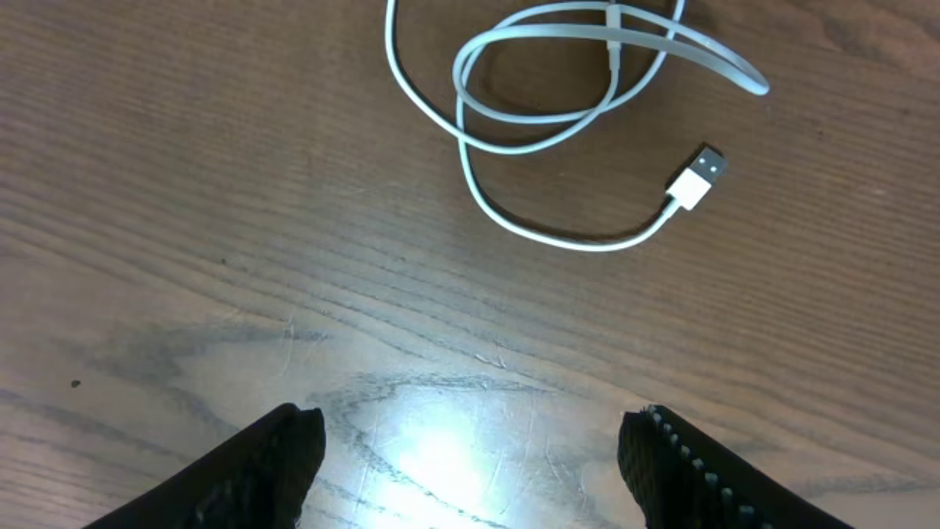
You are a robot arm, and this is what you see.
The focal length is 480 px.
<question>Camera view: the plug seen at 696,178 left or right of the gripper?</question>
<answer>right</answer>
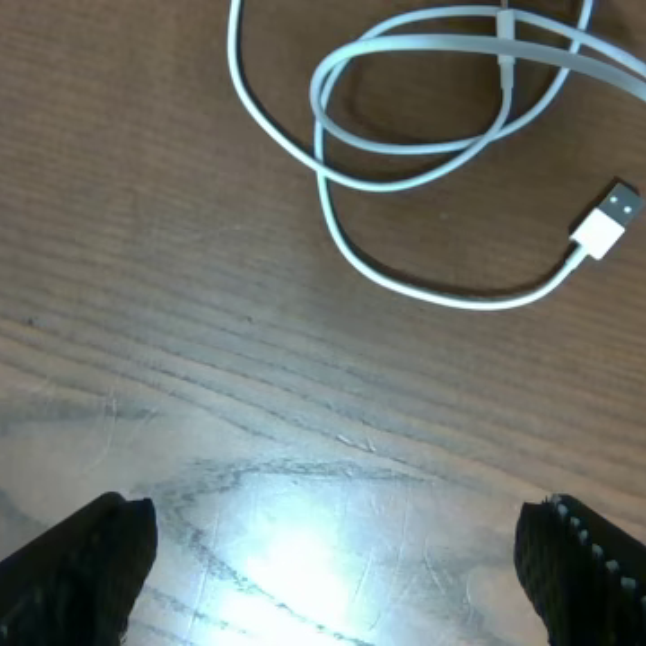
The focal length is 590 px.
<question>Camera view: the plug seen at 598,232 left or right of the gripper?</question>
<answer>right</answer>
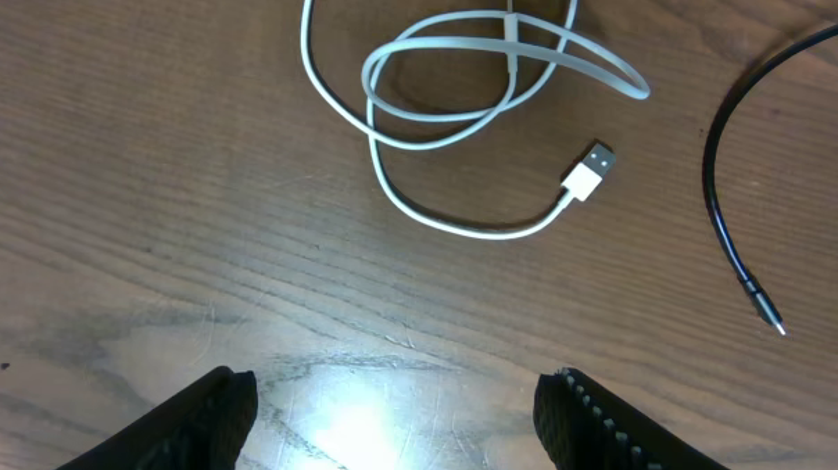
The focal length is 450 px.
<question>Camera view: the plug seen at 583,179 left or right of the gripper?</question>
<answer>right</answer>
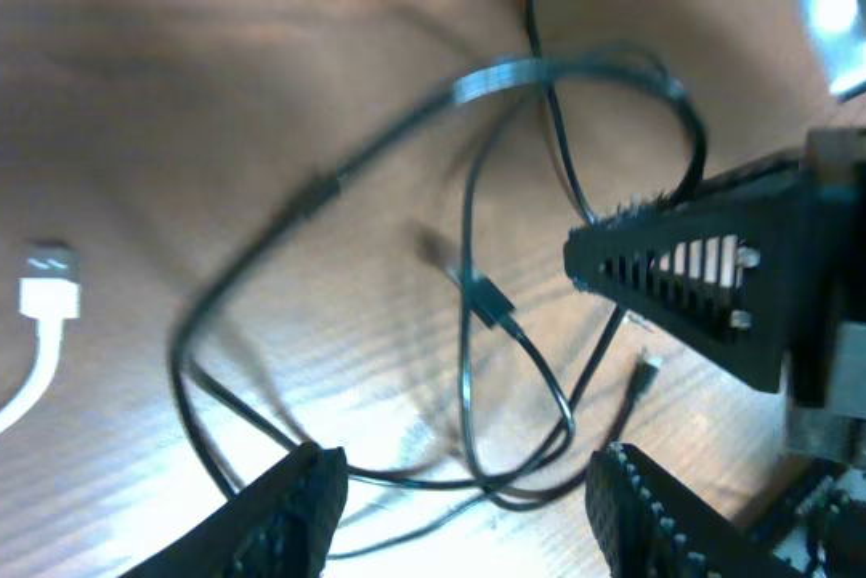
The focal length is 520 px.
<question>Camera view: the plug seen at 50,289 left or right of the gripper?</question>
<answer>left</answer>
